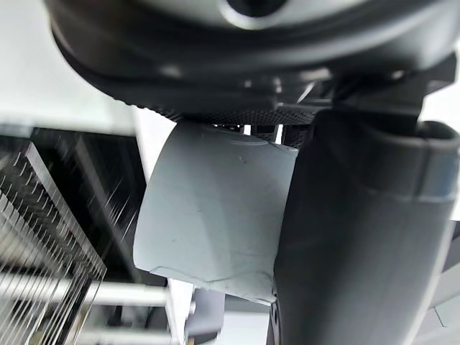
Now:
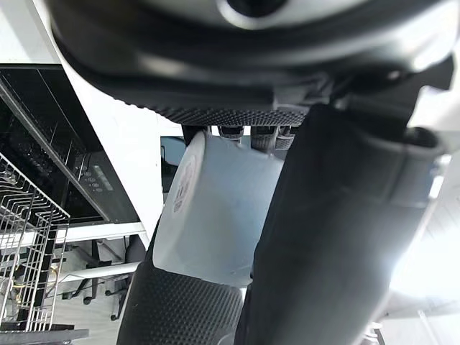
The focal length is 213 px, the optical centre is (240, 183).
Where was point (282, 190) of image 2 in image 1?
moved
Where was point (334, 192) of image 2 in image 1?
moved
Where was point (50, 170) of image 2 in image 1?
[100, 225]
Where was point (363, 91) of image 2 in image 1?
on the gripper
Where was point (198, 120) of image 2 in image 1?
on the gripper
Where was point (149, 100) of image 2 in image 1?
on the gripper
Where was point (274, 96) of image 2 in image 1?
on the gripper
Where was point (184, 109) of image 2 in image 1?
on the gripper
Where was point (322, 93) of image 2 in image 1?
on the gripper
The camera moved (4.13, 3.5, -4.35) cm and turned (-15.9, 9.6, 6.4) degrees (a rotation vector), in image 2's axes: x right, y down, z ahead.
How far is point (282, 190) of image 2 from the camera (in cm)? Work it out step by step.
Match in image 1: it moved, so can't triangulate
Depth ≈ 6.0 cm
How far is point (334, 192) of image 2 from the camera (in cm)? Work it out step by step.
Match in image 1: it moved, so can't triangulate
Depth ≈ 4.9 cm
